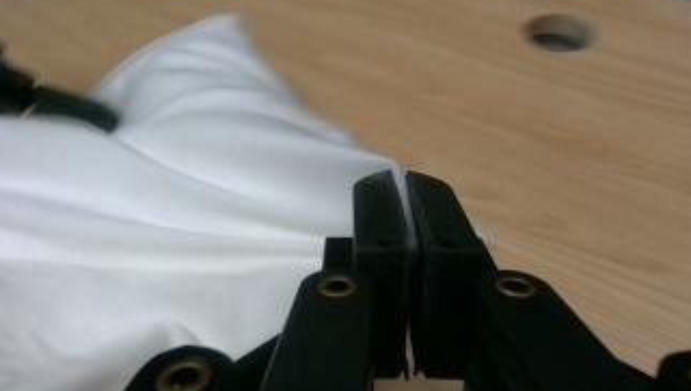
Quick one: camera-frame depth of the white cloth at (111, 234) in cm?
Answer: 22.4 centimeters
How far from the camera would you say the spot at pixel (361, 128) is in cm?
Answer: 30.3 centimeters
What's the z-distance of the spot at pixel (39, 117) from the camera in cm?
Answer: 23.8 centimeters
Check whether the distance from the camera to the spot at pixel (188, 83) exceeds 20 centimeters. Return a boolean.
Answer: true
